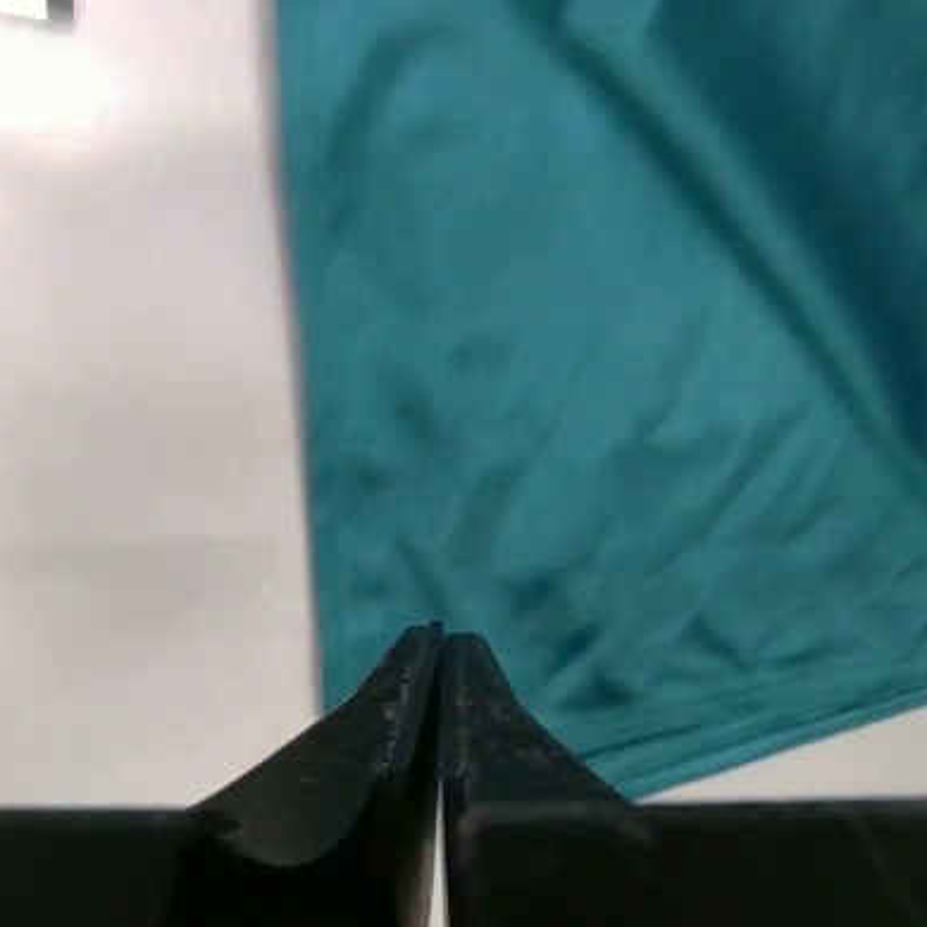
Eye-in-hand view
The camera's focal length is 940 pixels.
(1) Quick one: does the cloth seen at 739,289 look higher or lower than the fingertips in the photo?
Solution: The cloth seen at 739,289 is higher in the photo.
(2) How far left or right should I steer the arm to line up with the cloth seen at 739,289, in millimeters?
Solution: From here, 69 mm right.
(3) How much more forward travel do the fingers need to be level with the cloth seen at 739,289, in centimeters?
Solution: 10.6 cm more.
